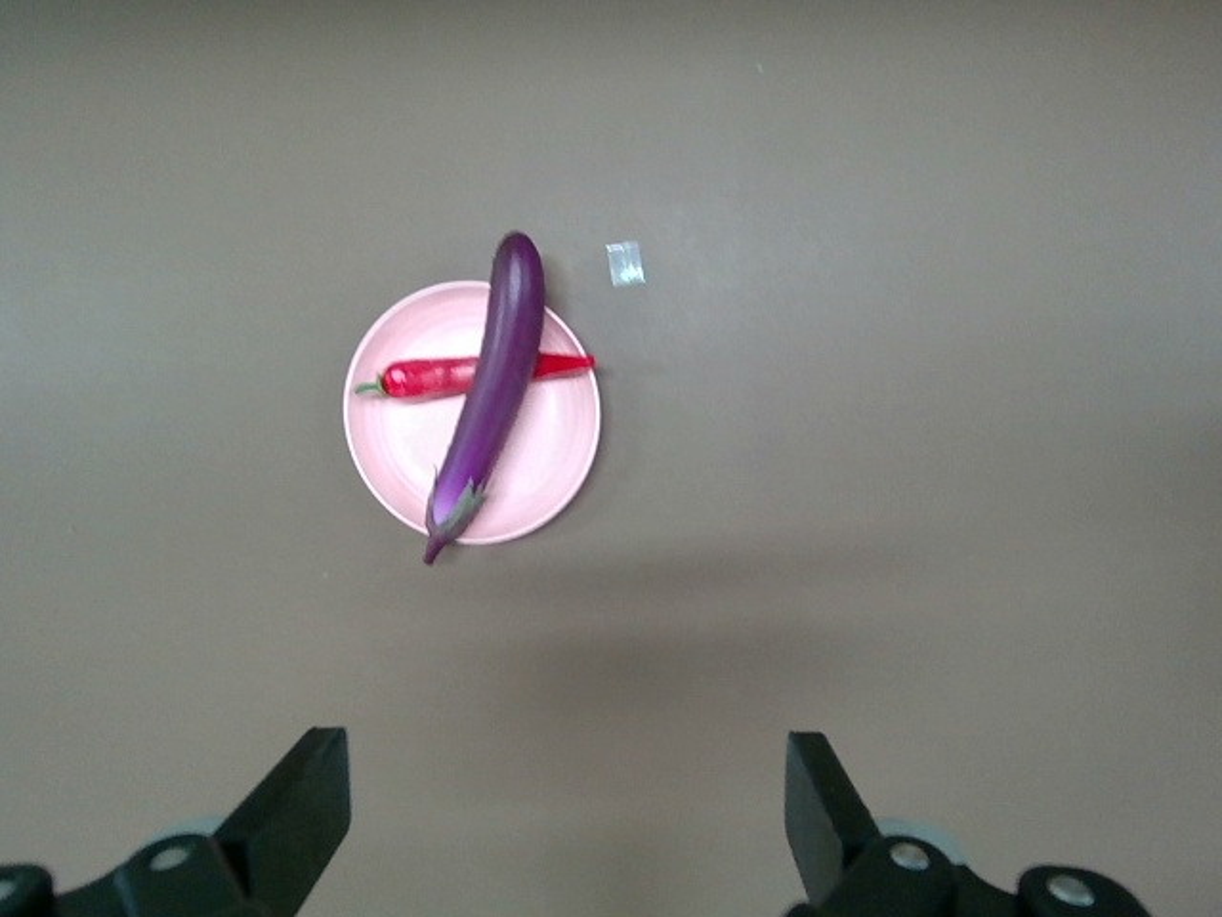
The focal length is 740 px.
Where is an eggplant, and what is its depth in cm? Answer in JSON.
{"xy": [516, 297], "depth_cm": 50.7}
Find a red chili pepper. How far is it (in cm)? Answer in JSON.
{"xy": [443, 377], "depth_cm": 54.9}
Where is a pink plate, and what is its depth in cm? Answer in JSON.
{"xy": [396, 438], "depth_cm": 58.4}
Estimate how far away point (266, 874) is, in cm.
11.6
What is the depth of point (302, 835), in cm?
12.9
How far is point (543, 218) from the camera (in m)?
0.567
